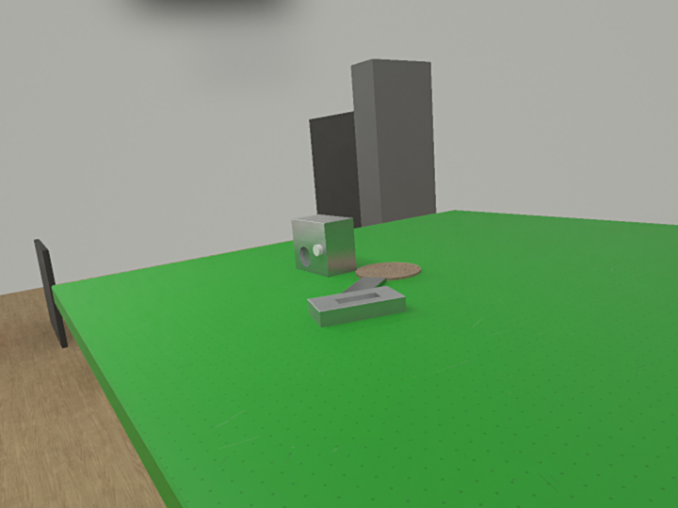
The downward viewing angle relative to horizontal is 12 deg.
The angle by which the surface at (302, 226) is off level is 89 deg.
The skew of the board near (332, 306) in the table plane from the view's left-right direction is 18 deg.
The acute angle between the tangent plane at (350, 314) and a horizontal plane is 90 deg.
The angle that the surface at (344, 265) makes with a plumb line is 0 deg.
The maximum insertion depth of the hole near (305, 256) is 0.7 cm.
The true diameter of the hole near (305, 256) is 3.1 cm.
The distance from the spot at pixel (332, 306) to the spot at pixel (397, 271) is 20.0 cm.
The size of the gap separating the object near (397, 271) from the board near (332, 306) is 8.5 cm.
